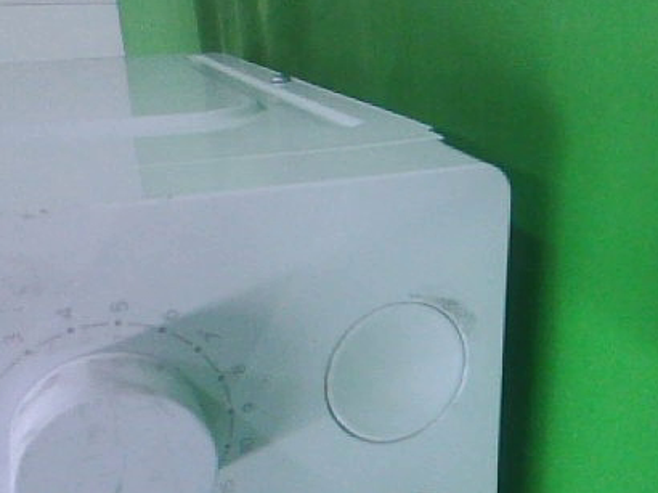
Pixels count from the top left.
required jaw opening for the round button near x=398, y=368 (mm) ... 35
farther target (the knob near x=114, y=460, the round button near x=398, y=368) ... round button
